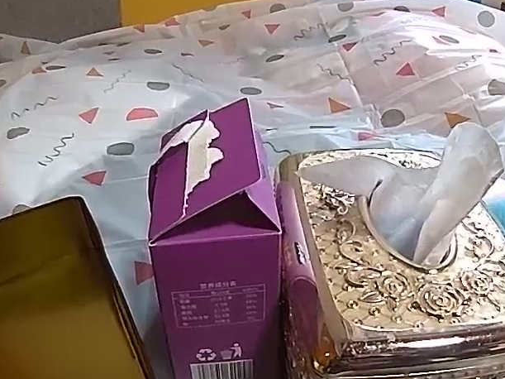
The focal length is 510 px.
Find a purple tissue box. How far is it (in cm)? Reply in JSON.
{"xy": [215, 242], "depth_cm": 21.9}
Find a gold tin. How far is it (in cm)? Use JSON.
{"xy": [402, 358], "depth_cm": 19.6}
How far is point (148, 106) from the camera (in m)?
0.59
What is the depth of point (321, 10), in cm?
80.3
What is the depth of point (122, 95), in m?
0.60
